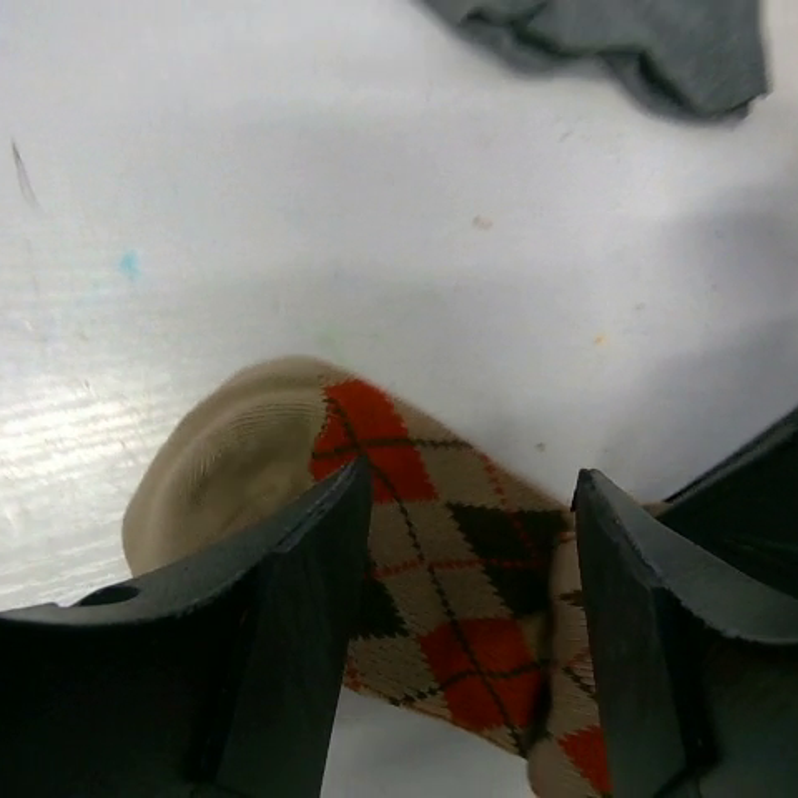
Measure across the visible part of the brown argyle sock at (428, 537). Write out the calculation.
Physical span ~ 7.4 cm
Edges: (347, 685), (476, 451)
Span in pixels = sqrt((476 - 347)**2 + (685 - 451)**2) = 267 px
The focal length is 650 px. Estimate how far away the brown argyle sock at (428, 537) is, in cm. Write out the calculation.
Distance from the camera = focal length * physical span / span in pixels = 650 * 7.4 / 267 = 18.0 cm
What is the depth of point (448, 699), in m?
0.18
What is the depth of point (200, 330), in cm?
17.8
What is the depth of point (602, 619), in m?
0.11
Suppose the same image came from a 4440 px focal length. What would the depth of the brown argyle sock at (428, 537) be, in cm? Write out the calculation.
Distance from the camera = focal length * physical span / span in pixels = 4440 * 7.4 / 267 = 123.1 cm
